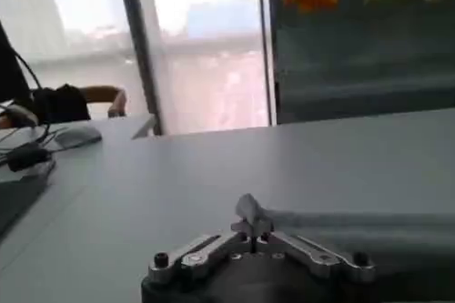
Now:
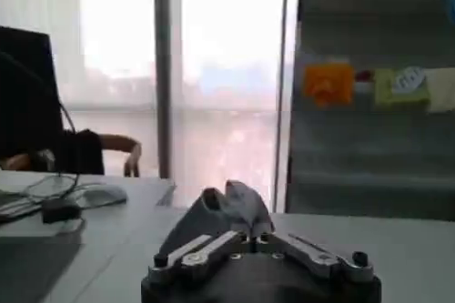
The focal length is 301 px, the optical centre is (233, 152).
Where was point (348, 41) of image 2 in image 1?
out of view
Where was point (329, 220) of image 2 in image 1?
[318, 125]
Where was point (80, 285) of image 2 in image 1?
[45, 220]
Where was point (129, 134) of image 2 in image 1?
[111, 83]
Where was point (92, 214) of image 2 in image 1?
[63, 155]
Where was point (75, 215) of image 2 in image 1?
[43, 158]
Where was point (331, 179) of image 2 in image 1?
[324, 94]
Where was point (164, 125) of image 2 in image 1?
[144, 67]
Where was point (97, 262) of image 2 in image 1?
[65, 197]
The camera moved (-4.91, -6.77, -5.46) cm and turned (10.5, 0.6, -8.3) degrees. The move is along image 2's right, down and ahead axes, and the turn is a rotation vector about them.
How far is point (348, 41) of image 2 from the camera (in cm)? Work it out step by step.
Match in image 1: out of view, so can't triangulate
Estimated depth ≈ 144.9 cm
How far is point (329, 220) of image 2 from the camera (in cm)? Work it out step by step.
Match in image 1: (318, 125)
Lens distortion: small
Corrected for the turn = (318, 125) rotated by (-10.5, -0.6, 8.3) degrees = (314, 192)
Shift in y = 192 − 220 = -28 px
Pixels from centre = 192 − 152 = 40 px
Depth = (focal length × move down − pixels from centre × move ahead) / shift = (301 × (-6.77) − 40 × (-5.46)) / (-28) = (-2037.77 − (-218.4)) / (-28) = -1819.37 / (-28) = 65.0 cm
